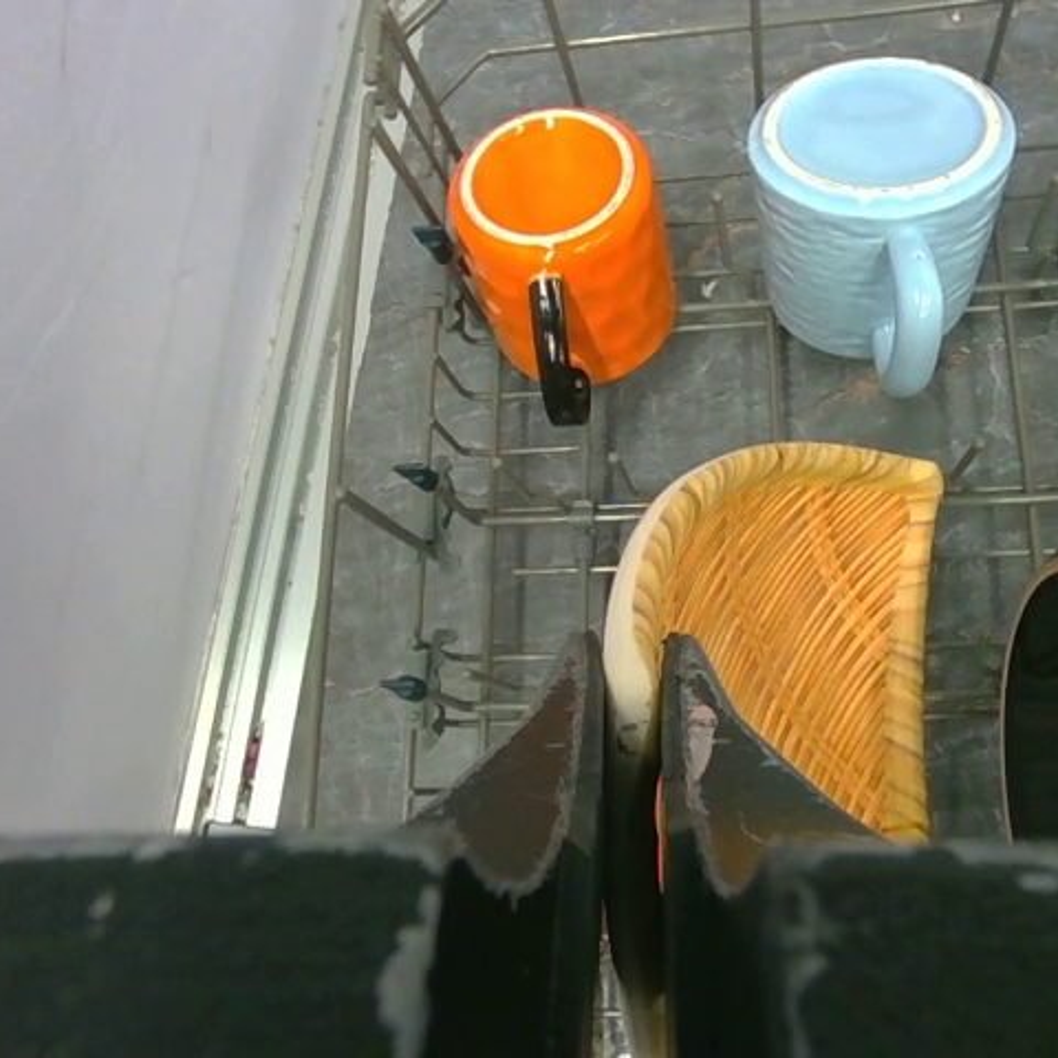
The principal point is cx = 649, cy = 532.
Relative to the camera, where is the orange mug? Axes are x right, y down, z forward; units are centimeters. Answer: (-3.9, -13.4, 38.4)
